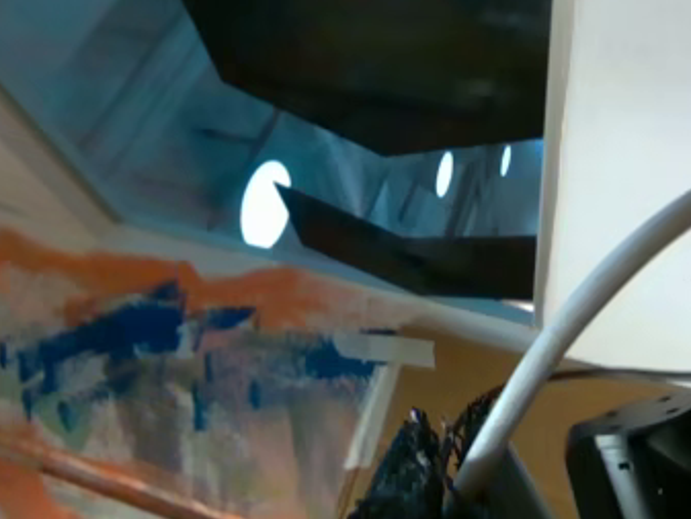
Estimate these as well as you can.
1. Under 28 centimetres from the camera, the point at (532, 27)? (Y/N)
N
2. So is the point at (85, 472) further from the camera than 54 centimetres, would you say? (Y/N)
Y
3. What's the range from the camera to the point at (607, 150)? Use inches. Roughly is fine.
approx. 26 inches
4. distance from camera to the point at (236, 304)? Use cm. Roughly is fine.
approx. 134 centimetres
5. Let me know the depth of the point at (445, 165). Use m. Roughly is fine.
approx. 0.88 metres
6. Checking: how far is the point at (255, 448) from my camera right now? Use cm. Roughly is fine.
approx. 119 centimetres
